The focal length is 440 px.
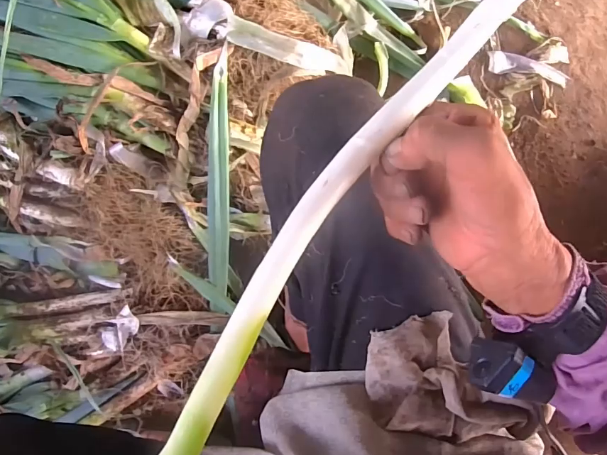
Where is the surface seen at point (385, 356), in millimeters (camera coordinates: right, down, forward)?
(62, 101, 328)

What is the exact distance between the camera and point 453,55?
0.21 meters

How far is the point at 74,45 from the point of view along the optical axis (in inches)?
21.93

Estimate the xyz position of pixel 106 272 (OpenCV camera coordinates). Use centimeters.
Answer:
(-33.1, 7.1, 67.4)

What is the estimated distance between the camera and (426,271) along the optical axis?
0.33 metres

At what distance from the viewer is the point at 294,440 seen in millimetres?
347

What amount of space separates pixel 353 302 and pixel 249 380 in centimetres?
17.9

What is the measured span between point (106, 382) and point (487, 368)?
651mm

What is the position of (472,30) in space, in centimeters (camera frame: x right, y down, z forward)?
(8.8, -11.0, 21.0)

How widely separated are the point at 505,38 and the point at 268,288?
35.71 inches

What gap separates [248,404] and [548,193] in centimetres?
70.3

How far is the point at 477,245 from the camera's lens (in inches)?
8.42

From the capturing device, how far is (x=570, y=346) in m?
0.22

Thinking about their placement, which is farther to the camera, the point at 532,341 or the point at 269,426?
the point at 269,426

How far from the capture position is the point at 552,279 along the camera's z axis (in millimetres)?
206

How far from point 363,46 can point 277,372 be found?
1.964 feet

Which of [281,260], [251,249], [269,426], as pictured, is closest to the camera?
[281,260]

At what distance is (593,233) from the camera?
2.557 feet

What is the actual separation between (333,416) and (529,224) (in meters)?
0.22

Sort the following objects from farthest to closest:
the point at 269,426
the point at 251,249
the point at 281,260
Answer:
the point at 251,249 → the point at 269,426 → the point at 281,260

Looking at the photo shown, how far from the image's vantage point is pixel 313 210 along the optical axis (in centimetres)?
21.6

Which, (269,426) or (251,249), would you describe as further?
(251,249)
